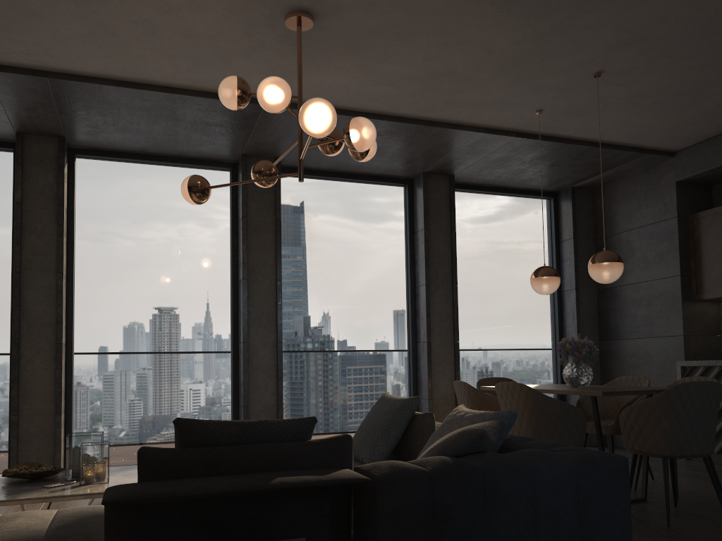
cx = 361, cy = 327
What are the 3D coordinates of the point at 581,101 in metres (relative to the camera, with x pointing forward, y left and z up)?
(5.01, -1.77, 1.82)

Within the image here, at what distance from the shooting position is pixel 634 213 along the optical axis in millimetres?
6780

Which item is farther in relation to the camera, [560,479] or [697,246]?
[697,246]

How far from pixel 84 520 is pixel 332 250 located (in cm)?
448

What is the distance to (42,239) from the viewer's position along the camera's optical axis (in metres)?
5.35

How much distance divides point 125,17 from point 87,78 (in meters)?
0.91

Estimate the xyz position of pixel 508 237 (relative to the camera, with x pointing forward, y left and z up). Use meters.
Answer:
(7.27, -1.72, 1.05)

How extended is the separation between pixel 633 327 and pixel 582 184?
175 cm

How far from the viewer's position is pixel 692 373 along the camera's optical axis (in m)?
5.97

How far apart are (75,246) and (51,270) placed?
411mm

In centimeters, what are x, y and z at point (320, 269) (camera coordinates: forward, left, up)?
(646, 42, 60)

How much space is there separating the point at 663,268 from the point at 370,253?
119 inches

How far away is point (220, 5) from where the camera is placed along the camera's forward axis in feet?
11.8

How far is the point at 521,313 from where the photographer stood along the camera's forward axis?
7.26 m

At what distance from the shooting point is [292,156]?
19.9ft

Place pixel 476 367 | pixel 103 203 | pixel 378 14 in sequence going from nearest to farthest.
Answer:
1. pixel 378 14
2. pixel 103 203
3. pixel 476 367

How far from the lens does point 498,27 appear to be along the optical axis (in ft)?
12.8

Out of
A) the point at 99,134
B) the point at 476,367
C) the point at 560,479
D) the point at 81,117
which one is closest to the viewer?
the point at 560,479

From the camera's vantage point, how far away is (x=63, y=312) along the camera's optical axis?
534cm

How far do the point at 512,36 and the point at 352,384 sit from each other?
367 centimetres

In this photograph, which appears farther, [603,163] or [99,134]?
[603,163]

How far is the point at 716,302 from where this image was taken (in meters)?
6.34
